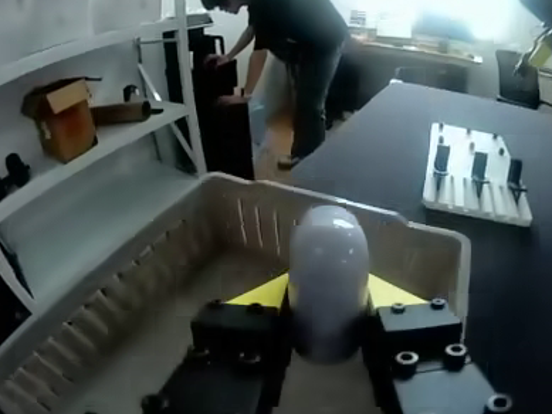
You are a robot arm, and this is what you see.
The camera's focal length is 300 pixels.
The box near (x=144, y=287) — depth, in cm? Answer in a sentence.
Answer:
The distance from the camera to the box near (x=144, y=287) is 23.5 cm.
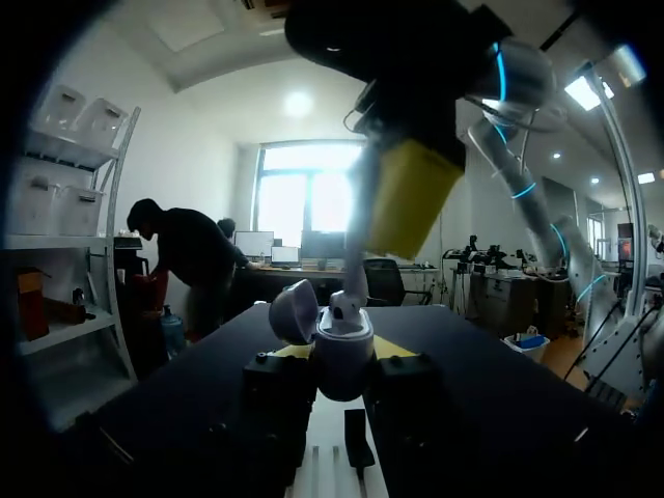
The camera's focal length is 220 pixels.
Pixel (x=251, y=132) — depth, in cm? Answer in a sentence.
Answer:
The distance from the camera to pixel (x=251, y=132) is 257.4 cm.
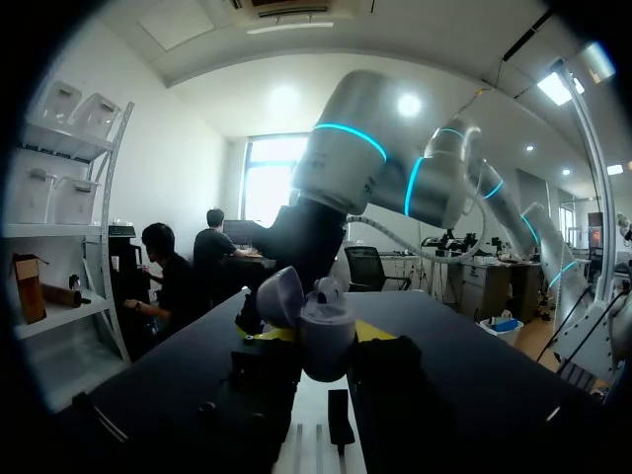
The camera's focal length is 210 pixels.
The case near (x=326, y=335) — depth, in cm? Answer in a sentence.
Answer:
The distance from the camera to the case near (x=326, y=335) is 8.2 cm.
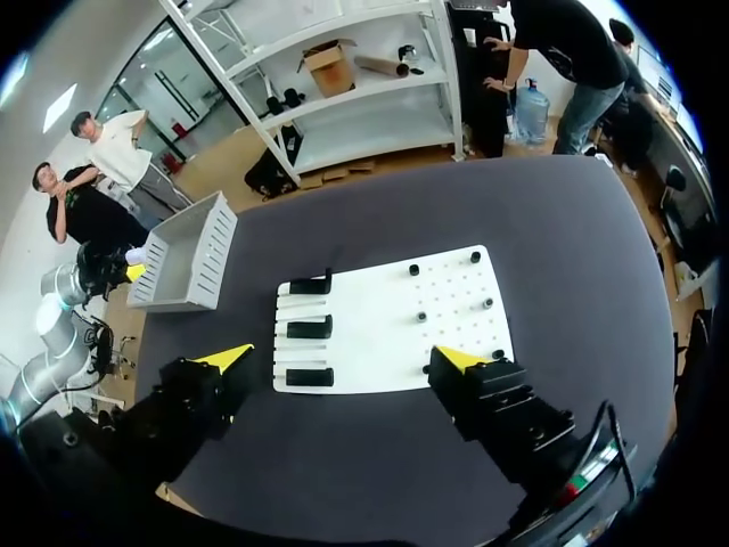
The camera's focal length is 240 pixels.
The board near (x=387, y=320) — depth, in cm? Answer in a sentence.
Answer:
The distance from the camera to the board near (x=387, y=320) is 27.9 cm.
